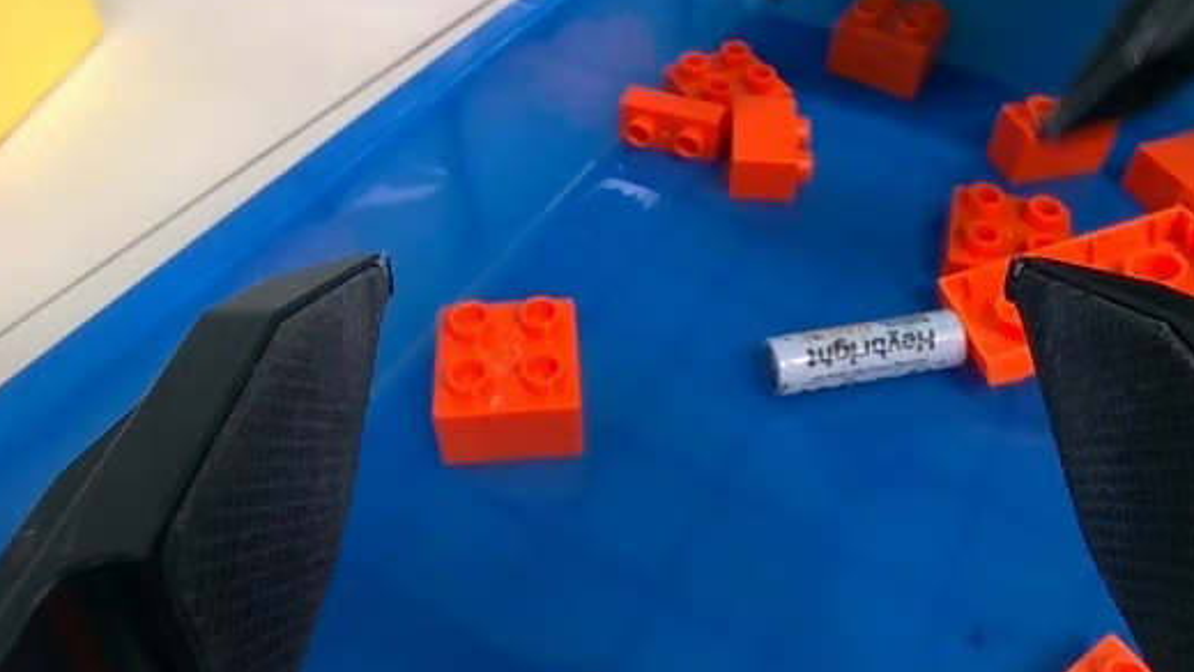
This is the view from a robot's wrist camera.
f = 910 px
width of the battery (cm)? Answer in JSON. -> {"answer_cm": 1.4}
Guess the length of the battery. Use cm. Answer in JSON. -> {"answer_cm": 4.6}
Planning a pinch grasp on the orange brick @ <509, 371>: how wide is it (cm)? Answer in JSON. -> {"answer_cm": 3.1}
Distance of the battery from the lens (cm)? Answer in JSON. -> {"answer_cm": 20.7}
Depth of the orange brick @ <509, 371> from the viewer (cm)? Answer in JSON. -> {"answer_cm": 19.4}
